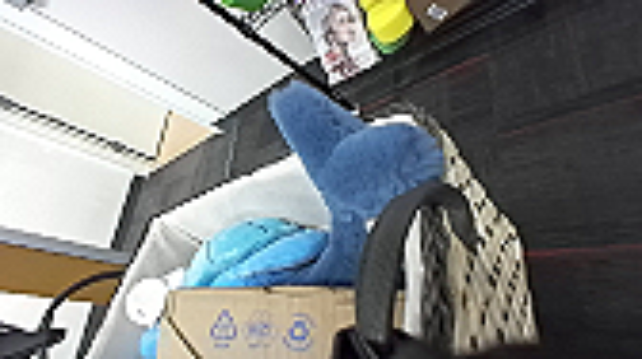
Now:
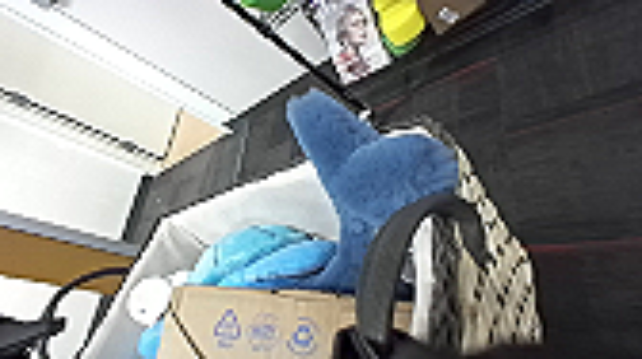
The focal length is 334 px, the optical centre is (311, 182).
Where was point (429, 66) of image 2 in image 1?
[418, 66]
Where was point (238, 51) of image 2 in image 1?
[225, 50]
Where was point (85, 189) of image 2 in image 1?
[75, 192]
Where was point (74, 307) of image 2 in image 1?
[67, 312]
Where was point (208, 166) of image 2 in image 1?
[198, 165]
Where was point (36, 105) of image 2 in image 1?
[24, 108]
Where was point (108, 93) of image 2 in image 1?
[95, 93]
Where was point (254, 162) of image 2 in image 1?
[244, 161]
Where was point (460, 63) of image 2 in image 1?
[451, 59]
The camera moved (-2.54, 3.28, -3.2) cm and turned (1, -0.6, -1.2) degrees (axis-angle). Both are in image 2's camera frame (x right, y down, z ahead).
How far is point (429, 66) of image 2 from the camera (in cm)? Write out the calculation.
In image 1: (418, 66)
Lens distortion: small
With the camera's turn undone = (418, 66) rotated by (-1, 0.6, 1.2) degrees = (424, 74)
Disparity in y = 74 - 66 = 8 px, too small to triangulate
Estimated depth ≈ 126.3 cm
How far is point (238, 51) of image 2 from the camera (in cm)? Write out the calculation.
In image 1: (225, 50)
Lens distortion: small
With the camera's turn undone = (225, 50) rotated by (-1, 0.6, 1.2) degrees = (232, 55)
Disparity in x = 232 - 238 = -6 px, too small to triangulate
Estimated depth ≈ 164.9 cm
